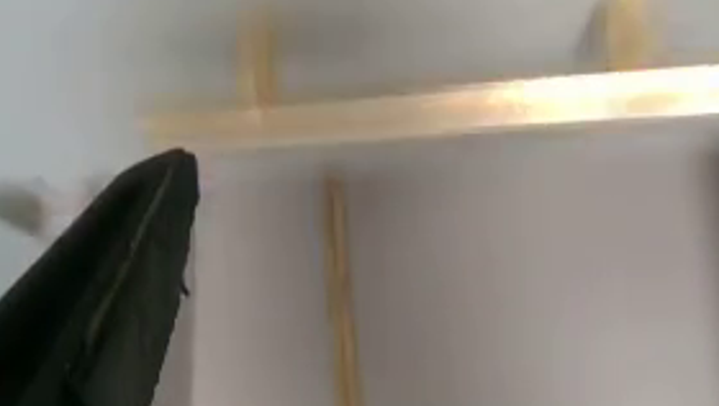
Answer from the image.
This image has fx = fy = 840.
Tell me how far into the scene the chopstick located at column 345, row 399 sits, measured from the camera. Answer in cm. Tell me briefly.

Its depth is about 49.6 cm.

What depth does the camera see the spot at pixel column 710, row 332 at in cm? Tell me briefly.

Its depth is about 46.3 cm.

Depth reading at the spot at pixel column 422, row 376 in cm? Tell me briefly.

That's 49.3 cm.

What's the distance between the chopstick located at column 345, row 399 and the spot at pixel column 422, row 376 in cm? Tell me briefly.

Looks like 4.7 cm.

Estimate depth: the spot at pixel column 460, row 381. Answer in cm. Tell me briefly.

Maybe 48.8 cm.

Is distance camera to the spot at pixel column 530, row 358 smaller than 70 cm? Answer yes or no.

Yes.

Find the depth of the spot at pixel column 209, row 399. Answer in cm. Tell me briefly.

The camera is 49.0 cm from the spot at pixel column 209, row 399.

